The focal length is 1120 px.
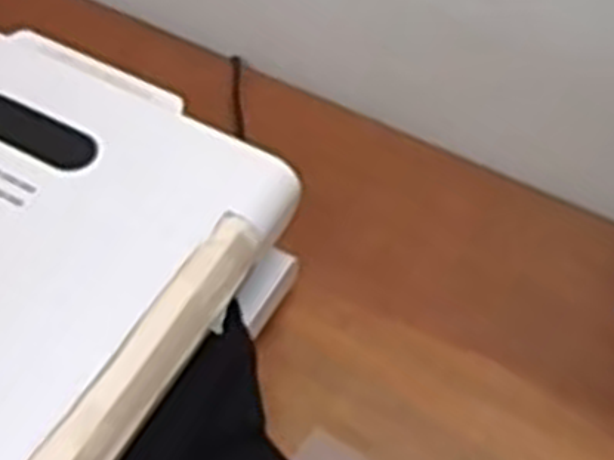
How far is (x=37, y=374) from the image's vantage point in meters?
0.751

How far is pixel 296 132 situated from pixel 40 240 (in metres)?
0.380

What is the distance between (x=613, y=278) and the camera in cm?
105.9

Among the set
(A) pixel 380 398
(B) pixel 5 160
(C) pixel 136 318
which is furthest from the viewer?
(A) pixel 380 398

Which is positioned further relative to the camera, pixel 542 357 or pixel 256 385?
pixel 542 357

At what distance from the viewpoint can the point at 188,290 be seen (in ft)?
2.632

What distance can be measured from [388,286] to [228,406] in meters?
0.220

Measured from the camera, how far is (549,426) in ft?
3.192

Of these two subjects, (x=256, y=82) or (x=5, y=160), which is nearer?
(x=5, y=160)

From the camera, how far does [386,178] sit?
3.683ft

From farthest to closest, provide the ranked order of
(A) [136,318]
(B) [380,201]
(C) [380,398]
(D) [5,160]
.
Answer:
(B) [380,201], (C) [380,398], (D) [5,160], (A) [136,318]

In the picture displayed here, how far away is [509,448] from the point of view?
3.138 feet

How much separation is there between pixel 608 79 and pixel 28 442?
24.99 inches

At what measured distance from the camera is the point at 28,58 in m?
0.932

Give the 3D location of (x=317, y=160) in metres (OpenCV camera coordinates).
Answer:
(0.010, -0.070, 1.117)

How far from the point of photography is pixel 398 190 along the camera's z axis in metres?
1.113

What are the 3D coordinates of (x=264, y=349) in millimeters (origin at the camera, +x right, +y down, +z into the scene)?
(-37, 103, 964)

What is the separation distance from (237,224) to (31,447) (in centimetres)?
22.7

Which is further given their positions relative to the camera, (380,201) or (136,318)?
(380,201)

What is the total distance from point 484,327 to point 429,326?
0.050m

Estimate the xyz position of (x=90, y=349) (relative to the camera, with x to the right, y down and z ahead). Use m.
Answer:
(-0.148, 0.082, 0.762)

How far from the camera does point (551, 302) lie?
1042 millimetres

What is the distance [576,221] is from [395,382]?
0.873 ft
